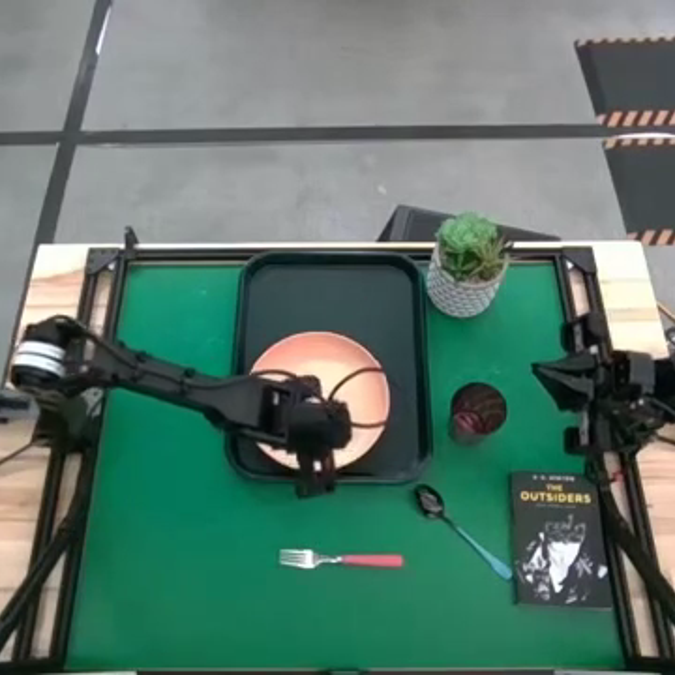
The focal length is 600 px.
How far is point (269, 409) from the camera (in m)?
0.819
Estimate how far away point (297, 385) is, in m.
0.935
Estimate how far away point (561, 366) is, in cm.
77.0
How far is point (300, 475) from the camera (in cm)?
88.8
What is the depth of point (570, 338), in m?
0.842
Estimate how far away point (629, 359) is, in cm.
72.9
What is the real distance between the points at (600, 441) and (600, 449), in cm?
1.2
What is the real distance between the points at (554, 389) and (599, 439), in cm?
8.6
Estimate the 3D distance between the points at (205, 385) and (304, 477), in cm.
23.8
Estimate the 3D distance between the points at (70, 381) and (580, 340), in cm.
65.2
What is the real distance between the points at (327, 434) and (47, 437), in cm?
44.9
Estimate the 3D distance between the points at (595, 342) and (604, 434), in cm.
13.1
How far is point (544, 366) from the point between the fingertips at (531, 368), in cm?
1.7
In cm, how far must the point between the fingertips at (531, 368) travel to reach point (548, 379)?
2.5
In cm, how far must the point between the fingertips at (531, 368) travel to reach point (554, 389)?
4.6
